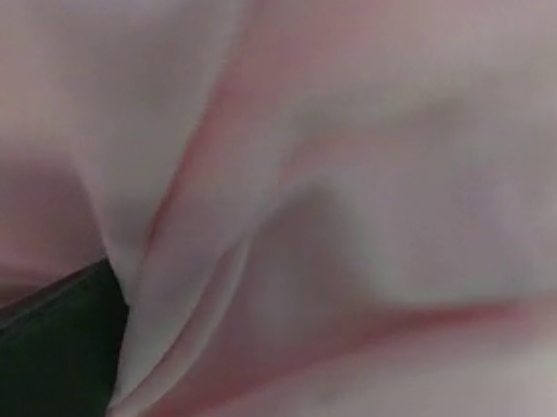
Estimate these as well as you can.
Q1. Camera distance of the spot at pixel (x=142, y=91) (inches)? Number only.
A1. 5.3

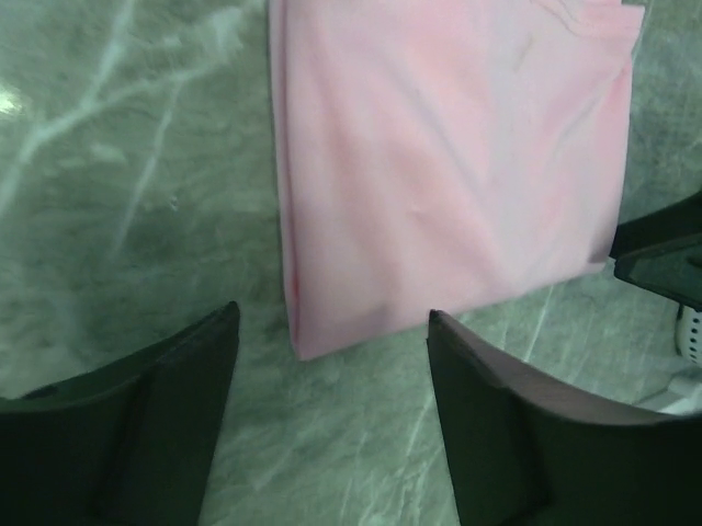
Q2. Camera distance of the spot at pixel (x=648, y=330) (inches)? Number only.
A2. 16.7

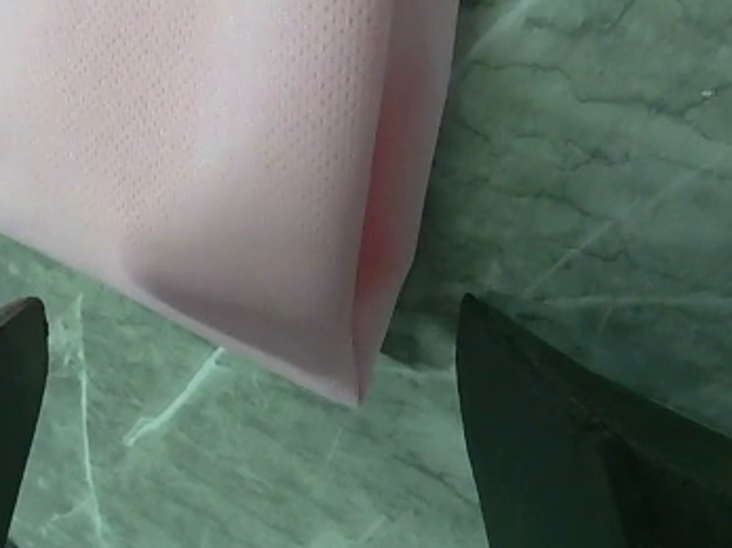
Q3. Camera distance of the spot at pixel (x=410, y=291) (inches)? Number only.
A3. 6.2

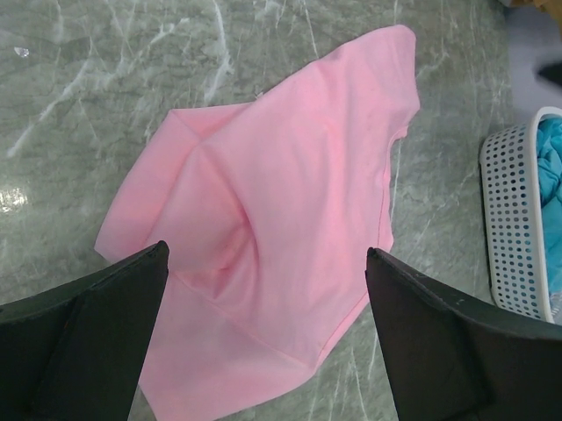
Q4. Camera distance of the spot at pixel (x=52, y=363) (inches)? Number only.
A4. 2.9

